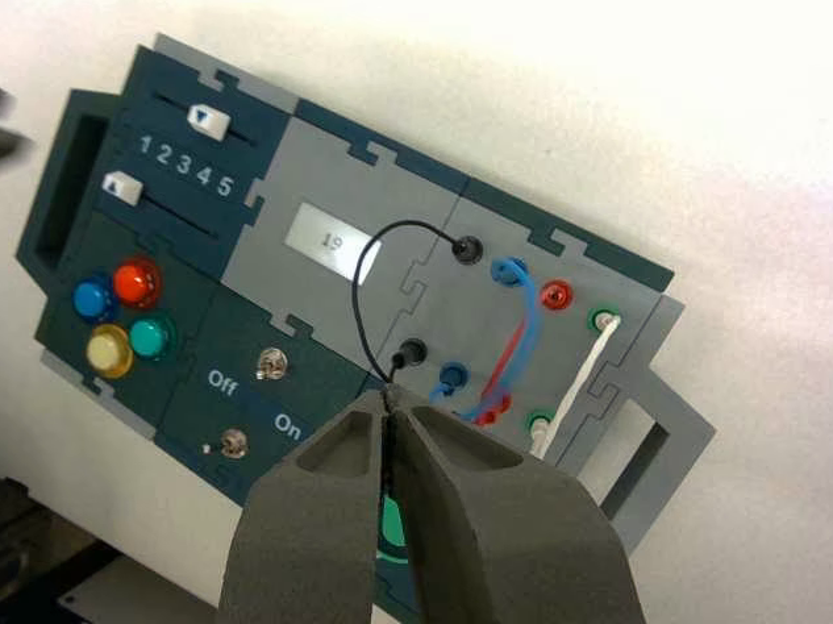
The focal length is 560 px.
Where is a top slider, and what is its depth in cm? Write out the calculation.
Pixel: (208, 120)
Edges: (189, 112), (228, 130)
Size in the image = sqrt((228 - 189)**2 + (130 - 112)**2) = 43 px
Real size ~ 2.2 cm
Distance = focal length * real size / size in the image = 560 * 2.2 / 43 = 28.7 cm
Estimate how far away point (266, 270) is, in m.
0.305
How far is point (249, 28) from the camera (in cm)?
39.2
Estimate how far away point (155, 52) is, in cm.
31.8
